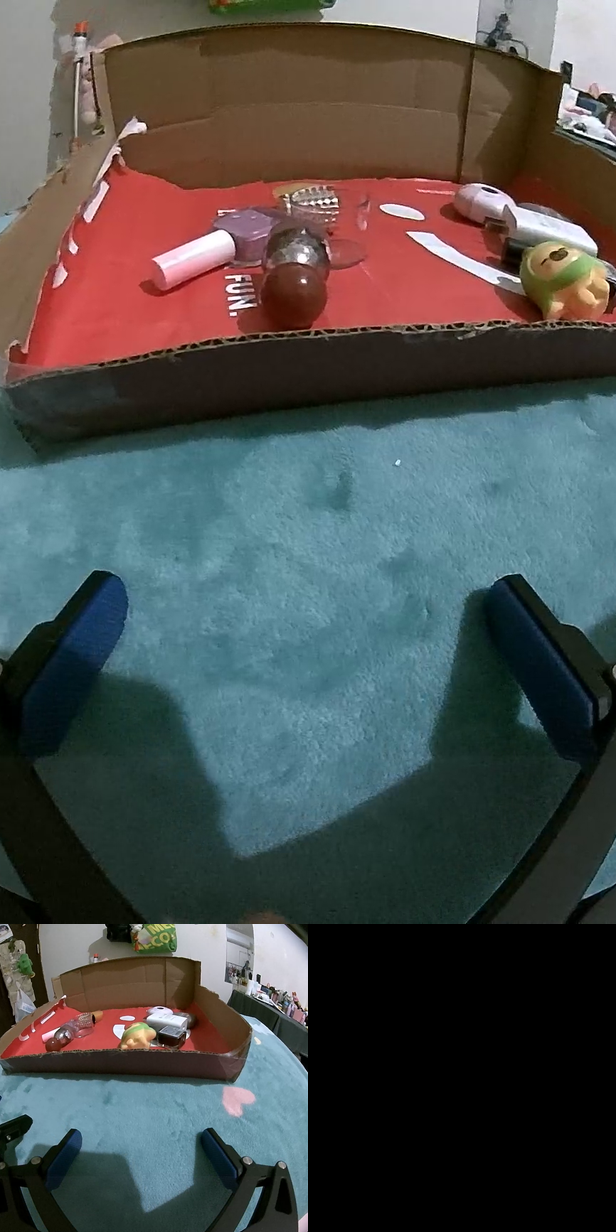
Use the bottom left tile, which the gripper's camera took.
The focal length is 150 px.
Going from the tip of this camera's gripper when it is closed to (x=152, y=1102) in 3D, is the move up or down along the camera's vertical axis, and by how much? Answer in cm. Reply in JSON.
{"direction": "up", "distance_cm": 2.3}

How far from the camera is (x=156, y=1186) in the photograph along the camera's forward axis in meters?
0.079

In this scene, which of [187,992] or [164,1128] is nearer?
[164,1128]

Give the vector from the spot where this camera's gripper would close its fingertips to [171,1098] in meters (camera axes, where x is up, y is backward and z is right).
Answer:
(0.026, -0.012, 0.027)

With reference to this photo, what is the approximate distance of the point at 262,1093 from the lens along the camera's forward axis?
0.473 ft

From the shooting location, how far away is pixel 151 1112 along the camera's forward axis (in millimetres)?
125

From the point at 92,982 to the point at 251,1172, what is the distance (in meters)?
0.430

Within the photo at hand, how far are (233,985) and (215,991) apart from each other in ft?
0.698

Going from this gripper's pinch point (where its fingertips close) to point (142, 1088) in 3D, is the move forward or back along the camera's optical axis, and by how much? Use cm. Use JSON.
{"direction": "forward", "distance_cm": 2.1}

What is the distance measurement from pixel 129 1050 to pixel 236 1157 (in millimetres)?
113

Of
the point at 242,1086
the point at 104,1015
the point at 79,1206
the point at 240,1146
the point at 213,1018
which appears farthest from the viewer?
the point at 104,1015

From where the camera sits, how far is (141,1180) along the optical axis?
0.082m

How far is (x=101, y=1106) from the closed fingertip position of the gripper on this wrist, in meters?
0.043

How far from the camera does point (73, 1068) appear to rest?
15.0 centimetres

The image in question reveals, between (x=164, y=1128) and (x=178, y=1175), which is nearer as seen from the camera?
(x=178, y=1175)

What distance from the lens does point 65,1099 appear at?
0.433ft

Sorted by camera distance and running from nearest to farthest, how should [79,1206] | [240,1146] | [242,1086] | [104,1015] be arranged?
[79,1206] < [240,1146] < [242,1086] < [104,1015]

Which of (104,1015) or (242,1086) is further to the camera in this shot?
(104,1015)

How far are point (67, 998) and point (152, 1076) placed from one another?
1.174ft

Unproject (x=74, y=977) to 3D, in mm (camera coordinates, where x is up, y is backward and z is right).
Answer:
(273, -270, -199)

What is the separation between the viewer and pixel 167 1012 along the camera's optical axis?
0.261 m

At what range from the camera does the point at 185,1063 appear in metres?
0.134

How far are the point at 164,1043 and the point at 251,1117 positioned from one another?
0.465 feet

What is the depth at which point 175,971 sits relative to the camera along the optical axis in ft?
0.884

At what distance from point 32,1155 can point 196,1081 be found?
18.4cm

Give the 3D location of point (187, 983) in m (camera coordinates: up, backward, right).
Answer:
(0.227, -0.288, 0.085)

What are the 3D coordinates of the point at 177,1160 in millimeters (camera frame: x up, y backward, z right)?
(-61, -94, 18)
